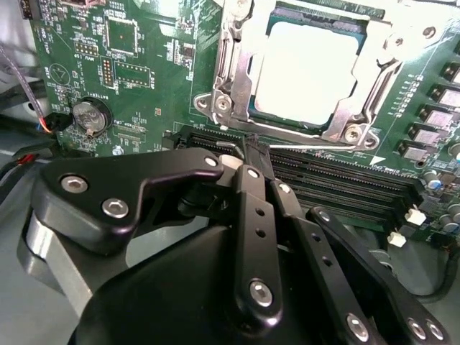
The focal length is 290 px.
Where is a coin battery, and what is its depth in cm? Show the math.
Position in the image: (90, 116)
Endpoints: (78, 101), (105, 129)
Size in the image = √((105 - 78)² + (129 - 101)²) = 39 px
True size ≈ 2.2 cm
Distance = focal length · true size / size in the image = 290 · 2.2 / 39 = 16.4 cm
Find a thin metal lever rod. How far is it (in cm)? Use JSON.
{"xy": [227, 144], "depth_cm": 16.2}
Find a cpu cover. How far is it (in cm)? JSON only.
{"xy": [236, 50], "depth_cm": 13.3}
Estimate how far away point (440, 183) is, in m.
0.152
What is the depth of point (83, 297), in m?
0.064
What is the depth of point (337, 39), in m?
0.121
